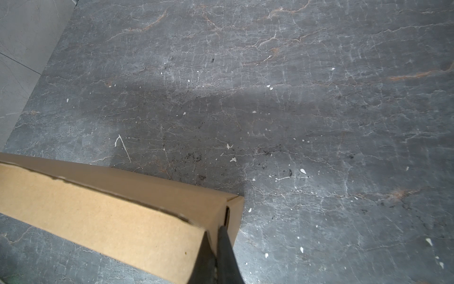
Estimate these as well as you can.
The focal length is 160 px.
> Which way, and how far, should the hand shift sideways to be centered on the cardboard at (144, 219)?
1.5 in to the left, more or less.
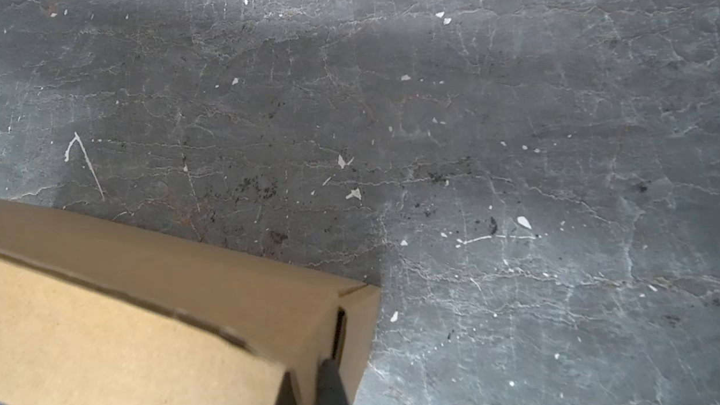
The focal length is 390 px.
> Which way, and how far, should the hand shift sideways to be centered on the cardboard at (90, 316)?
2.1 in to the left, more or less.
